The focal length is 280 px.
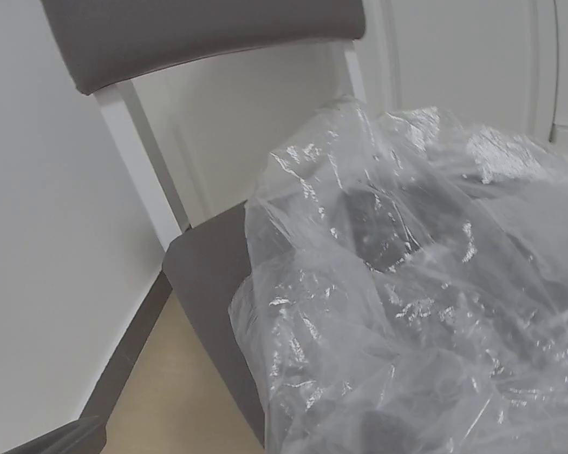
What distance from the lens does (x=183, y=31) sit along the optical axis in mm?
238

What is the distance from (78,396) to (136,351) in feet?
0.73

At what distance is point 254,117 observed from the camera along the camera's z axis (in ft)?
1.70

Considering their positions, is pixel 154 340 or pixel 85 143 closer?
pixel 85 143

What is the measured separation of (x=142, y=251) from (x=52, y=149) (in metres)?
0.39

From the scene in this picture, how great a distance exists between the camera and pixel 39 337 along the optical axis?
38.8cm

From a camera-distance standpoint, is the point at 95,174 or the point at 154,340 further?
the point at 154,340

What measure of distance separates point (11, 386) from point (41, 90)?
63.8 centimetres

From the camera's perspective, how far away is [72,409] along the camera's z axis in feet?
1.35

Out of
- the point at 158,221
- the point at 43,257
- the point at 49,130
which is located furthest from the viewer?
the point at 49,130

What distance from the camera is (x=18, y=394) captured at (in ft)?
1.00

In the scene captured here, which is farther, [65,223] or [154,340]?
[154,340]

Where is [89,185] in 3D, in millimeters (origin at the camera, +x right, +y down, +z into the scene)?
(-472, -124, 597)

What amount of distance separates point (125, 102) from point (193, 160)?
0.33 m

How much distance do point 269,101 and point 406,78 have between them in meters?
0.24

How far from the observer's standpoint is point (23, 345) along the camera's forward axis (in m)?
0.35

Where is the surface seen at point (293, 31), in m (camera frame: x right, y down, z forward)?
(0.020, -0.238, 0.319)

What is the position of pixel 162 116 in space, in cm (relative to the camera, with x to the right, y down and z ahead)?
(-23.2, -23.1, 52.2)

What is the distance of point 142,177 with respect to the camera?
275mm

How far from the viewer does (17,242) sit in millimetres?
382

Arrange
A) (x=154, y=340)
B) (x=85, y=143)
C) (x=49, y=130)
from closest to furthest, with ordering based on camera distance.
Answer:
(x=49, y=130) → (x=85, y=143) → (x=154, y=340)

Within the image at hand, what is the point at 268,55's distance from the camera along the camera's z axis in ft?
1.50

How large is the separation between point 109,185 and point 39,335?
1.410 ft
